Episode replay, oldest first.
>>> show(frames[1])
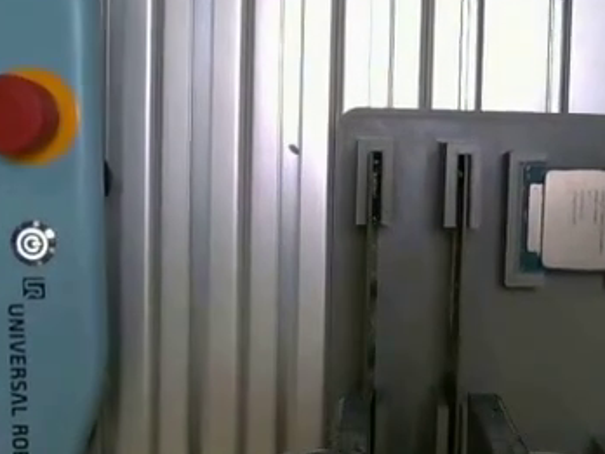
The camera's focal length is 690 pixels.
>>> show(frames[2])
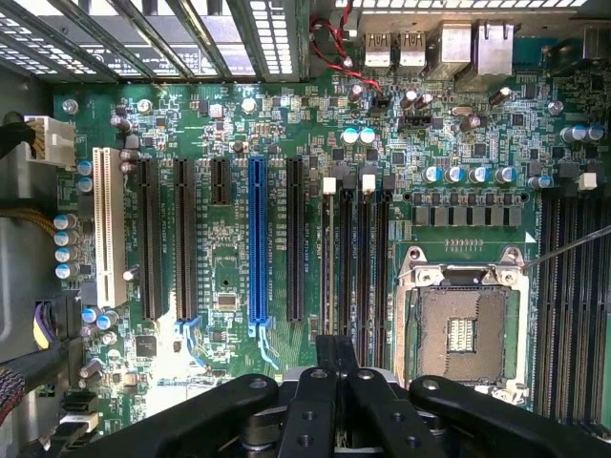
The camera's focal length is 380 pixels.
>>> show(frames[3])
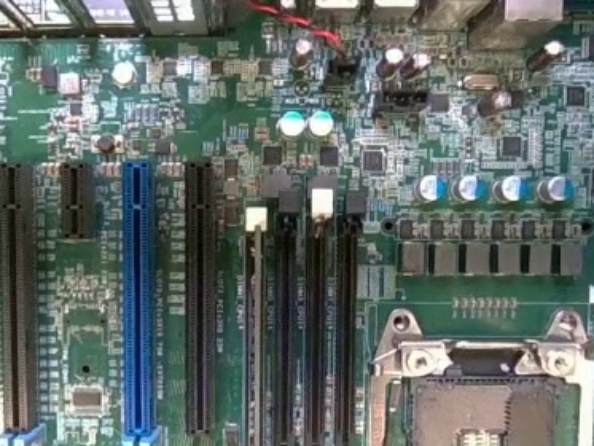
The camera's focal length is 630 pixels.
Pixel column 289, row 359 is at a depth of 209 mm.
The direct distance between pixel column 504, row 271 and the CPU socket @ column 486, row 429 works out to 54 mm.
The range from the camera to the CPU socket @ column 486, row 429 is 214 mm.
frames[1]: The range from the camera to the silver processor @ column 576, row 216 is 279 mm.
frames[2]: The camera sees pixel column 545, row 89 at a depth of 207 mm.
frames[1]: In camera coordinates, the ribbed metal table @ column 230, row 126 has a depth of 310 mm.
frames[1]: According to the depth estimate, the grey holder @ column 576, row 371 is 297 mm from the camera.
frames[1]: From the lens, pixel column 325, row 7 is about 303 mm away.
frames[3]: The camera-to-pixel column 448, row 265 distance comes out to 211 mm.
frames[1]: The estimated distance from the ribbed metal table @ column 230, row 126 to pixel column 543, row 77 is 142 mm.
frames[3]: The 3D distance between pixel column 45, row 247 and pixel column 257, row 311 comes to 75 mm.
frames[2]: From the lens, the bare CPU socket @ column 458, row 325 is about 213 mm away.
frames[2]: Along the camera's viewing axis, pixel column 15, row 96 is 191 mm out.
